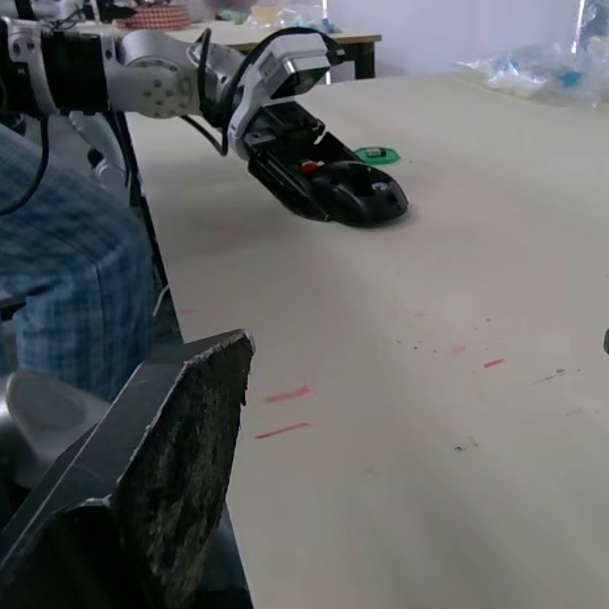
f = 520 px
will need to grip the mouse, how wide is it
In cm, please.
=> 6.1 cm.
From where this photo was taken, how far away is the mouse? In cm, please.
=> 38.9 cm.
